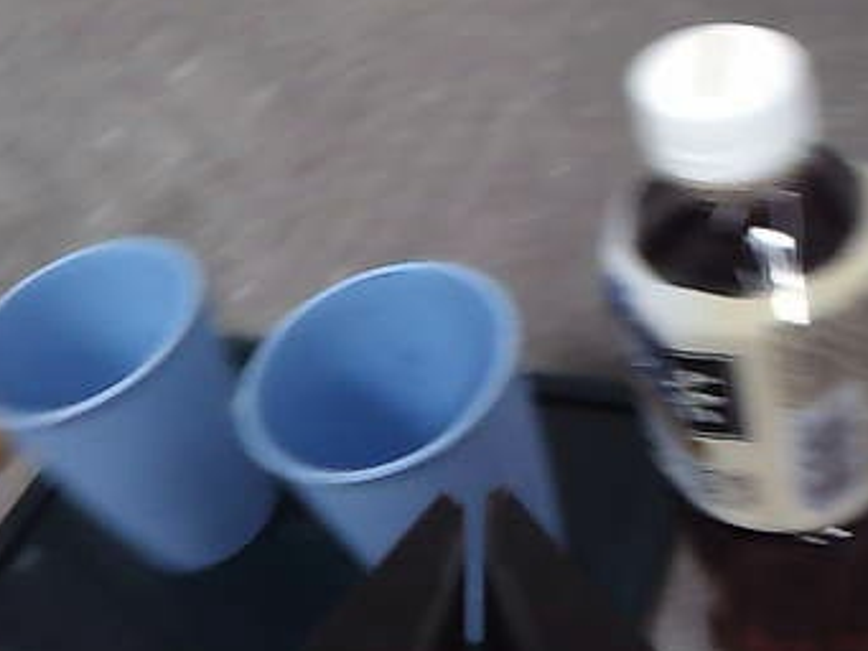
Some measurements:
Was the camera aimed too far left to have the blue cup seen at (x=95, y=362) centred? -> No
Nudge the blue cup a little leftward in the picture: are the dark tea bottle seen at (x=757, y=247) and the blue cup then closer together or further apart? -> Further apart
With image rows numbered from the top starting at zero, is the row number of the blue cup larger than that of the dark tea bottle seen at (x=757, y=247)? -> Yes
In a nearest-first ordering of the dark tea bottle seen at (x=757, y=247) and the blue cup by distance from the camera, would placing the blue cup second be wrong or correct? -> Correct
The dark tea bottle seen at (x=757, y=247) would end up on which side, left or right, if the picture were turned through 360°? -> Right
